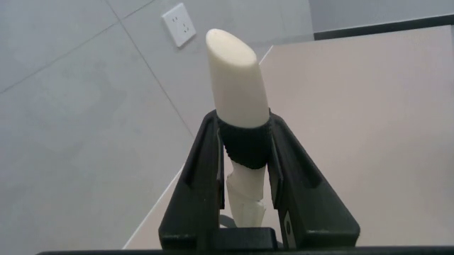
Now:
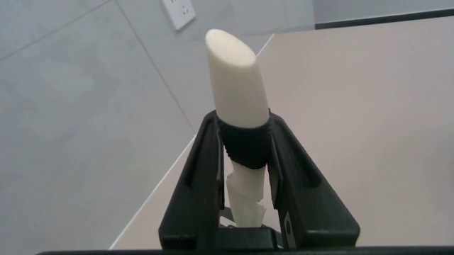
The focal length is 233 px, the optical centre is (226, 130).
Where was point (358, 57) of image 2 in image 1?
[354, 66]
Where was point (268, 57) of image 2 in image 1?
[267, 67]
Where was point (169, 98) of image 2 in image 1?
[172, 110]
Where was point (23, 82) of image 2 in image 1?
[37, 101]
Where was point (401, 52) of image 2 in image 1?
[395, 60]
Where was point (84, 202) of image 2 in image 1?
[92, 212]
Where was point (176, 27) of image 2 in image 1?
[178, 44]
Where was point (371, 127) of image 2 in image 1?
[366, 134]
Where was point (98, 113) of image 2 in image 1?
[105, 127]
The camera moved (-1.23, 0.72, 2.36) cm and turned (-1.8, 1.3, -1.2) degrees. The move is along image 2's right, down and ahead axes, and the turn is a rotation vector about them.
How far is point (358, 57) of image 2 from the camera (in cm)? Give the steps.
In image 1: (354, 66)
Lens distortion: small
With the camera's turn undone = (354, 66) rotated by (1.8, -1.3, 1.2) degrees = (350, 62)
Disparity in x = 350 - 358 = -8 px, too small to triangulate
Estimated depth ≈ 72.1 cm
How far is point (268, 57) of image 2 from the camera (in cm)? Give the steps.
In image 1: (267, 67)
Lens distortion: small
With the camera's turn undone = (267, 67) rotated by (1.8, -1.3, 1.2) degrees = (263, 60)
Disparity in x = 263 - 268 = -5 px, too small to triangulate
Estimated depth ≈ 90.6 cm
